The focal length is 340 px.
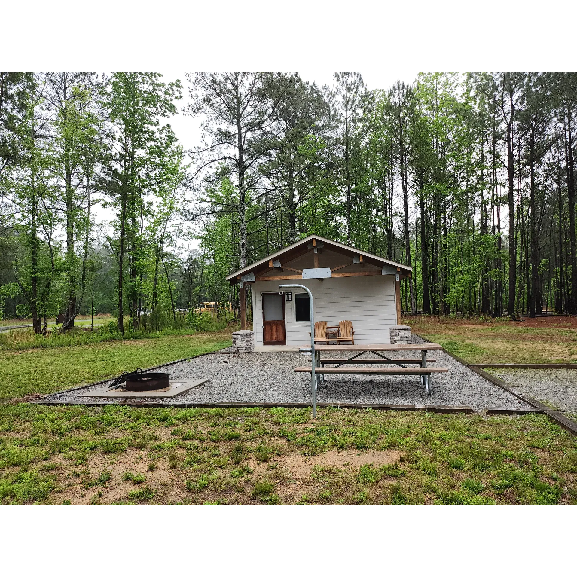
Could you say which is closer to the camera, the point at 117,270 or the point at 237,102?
the point at 237,102

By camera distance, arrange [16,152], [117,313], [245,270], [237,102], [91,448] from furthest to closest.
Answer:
[117,313]
[237,102]
[245,270]
[16,152]
[91,448]

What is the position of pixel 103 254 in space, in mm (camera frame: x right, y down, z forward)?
(-10161, -1857, 18656)

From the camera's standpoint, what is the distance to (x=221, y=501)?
2176 millimetres

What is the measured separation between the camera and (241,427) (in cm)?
353

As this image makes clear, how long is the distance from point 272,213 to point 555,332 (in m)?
16.8

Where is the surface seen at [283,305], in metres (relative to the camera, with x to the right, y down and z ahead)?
(-0.15, 0.51, 10.44)

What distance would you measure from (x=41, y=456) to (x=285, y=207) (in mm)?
13363

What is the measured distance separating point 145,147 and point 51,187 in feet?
13.1

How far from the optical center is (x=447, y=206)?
17.6 metres

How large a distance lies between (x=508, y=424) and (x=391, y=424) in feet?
3.79

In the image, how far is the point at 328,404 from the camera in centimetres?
429

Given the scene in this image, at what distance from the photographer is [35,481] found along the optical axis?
8.13ft

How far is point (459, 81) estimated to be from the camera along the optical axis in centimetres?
1712

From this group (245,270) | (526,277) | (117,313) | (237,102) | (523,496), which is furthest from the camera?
(526,277)

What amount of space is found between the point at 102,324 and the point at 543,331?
19.3 meters

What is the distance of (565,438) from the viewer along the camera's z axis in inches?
120

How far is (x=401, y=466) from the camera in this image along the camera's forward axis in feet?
8.30

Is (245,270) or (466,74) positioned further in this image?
(466,74)

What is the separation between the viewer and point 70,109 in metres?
12.6

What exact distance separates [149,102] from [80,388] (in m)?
12.8

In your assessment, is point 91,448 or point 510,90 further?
point 510,90

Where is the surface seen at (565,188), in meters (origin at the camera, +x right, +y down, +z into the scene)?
(13.99, -5.06, 17.16)
